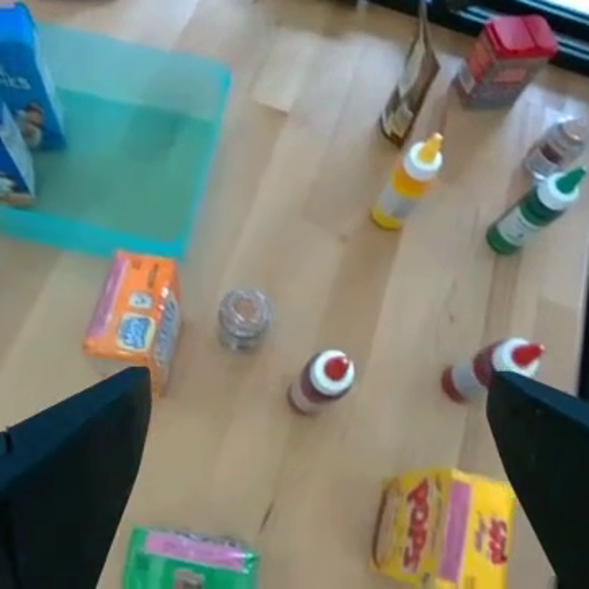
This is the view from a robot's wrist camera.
Decreasing the gripper's distance from the yellow carton at [447, 508] requires a lateral move to the right.
With the yellow carton at [447, 508] as the reference, the orange carton at [134, 326] lies to the left in the picture.
The way the yellow carton at [447, 508] must go, vertically in the frame, to land at the orange carton at [134, 326] is up.
